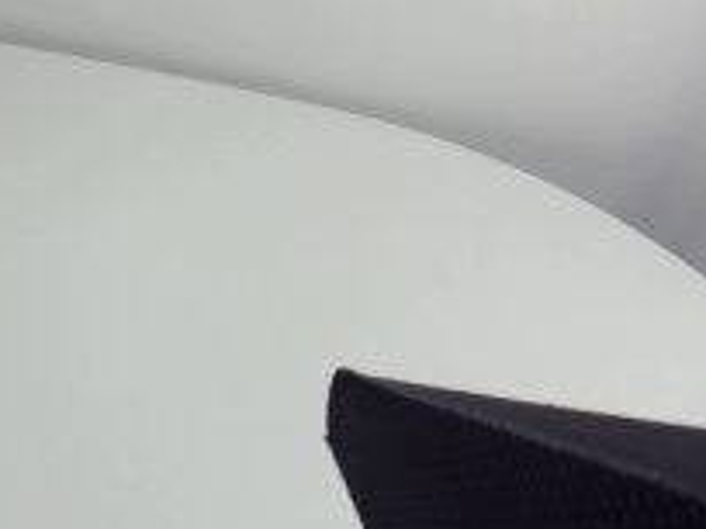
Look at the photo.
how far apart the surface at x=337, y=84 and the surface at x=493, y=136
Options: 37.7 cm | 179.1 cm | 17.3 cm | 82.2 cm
17.3 cm

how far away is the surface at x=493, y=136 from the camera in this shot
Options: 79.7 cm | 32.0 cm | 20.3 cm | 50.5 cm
79.7 cm

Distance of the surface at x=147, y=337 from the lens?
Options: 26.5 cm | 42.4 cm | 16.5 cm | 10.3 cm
42.4 cm

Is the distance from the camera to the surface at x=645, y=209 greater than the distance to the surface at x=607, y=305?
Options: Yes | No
Yes

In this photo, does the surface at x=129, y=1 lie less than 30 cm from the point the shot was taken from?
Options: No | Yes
No

